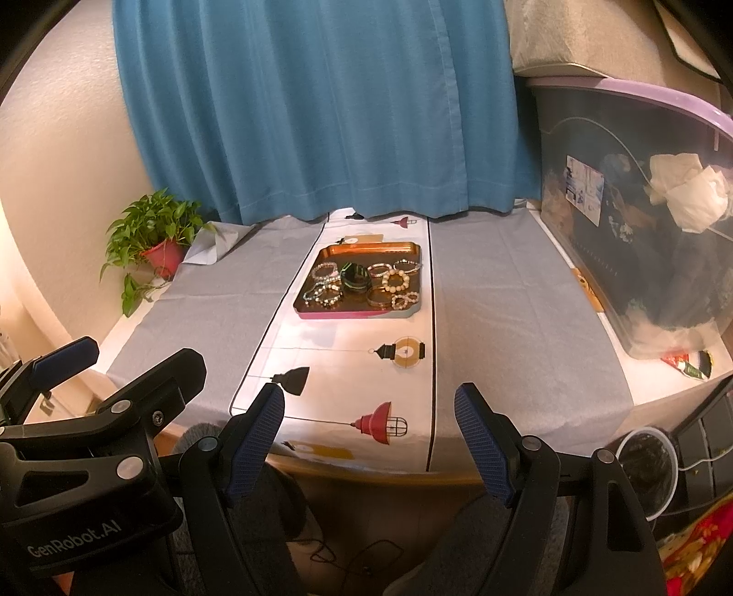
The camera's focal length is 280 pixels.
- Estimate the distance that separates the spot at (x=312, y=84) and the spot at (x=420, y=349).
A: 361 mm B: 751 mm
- B
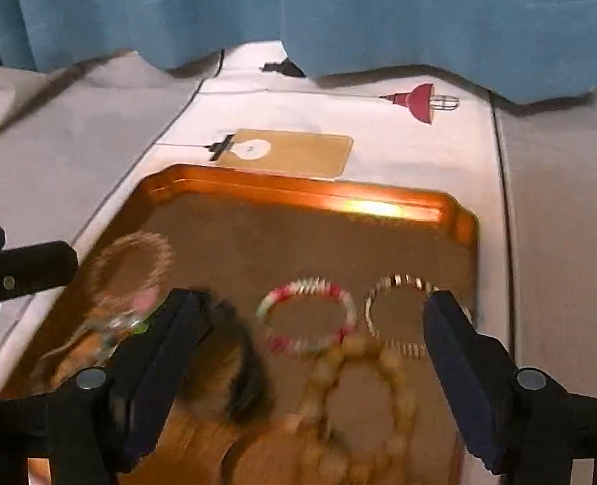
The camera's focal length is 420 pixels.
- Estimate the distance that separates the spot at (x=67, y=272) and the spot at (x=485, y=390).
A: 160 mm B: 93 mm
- A
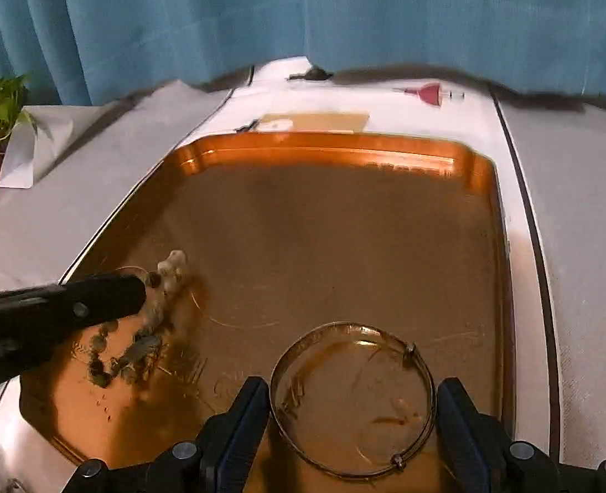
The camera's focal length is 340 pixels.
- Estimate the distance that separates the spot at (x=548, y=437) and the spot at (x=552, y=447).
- 4 mm
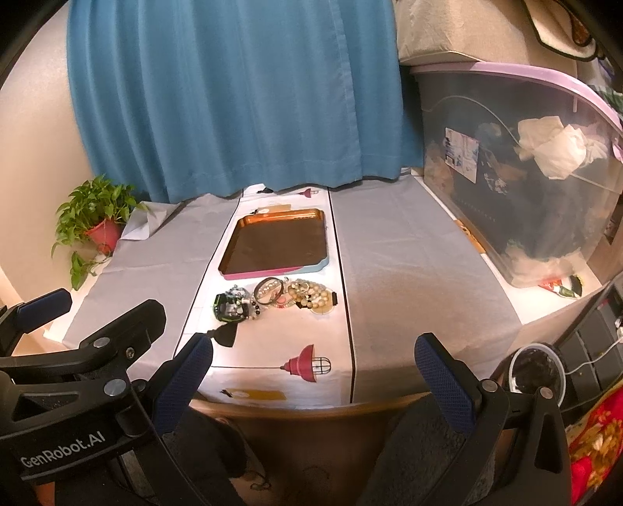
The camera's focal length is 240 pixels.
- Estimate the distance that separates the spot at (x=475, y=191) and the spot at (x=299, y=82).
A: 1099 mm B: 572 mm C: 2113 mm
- B
